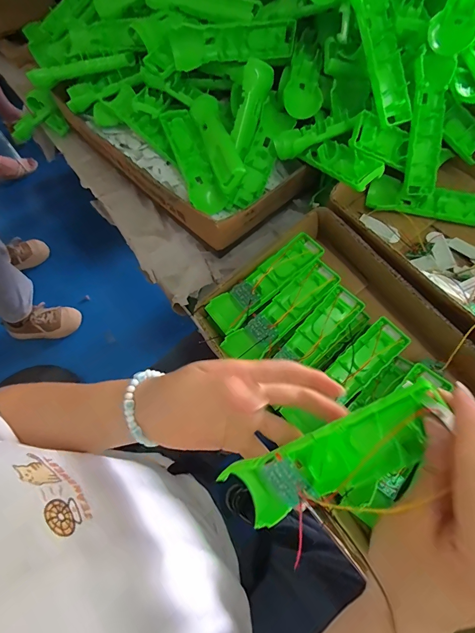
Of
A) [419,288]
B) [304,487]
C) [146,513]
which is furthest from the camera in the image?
[419,288]

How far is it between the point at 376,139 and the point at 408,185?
71 millimetres

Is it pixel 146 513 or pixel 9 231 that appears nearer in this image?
pixel 146 513

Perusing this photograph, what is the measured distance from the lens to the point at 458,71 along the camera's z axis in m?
0.43

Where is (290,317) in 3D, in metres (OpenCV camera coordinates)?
(0.064, 0.002, 0.421)

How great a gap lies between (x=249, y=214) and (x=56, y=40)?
0.51 m

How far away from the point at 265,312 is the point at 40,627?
331 millimetres

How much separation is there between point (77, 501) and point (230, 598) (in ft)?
0.72

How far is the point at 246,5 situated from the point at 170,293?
0.40 m

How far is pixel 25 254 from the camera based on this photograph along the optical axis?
1.33 m

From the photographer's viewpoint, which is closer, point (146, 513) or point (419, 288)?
point (146, 513)

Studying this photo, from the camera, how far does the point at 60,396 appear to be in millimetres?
336

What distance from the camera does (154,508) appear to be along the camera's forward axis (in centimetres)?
32.0

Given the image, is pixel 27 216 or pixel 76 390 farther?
pixel 27 216

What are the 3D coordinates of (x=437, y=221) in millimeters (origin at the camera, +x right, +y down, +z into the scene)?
(271, -130, 476)

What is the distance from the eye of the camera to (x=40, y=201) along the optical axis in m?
1.51

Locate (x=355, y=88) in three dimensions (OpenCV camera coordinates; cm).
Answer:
(15.9, -30.5, 46.9)

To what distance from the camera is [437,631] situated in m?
0.18

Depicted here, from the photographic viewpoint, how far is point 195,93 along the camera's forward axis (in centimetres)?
50.1

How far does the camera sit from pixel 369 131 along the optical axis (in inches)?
16.47

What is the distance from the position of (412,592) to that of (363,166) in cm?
40.2

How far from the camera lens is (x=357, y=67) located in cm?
45.4

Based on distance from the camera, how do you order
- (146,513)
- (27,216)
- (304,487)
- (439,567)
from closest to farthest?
(439,567) < (304,487) < (146,513) < (27,216)
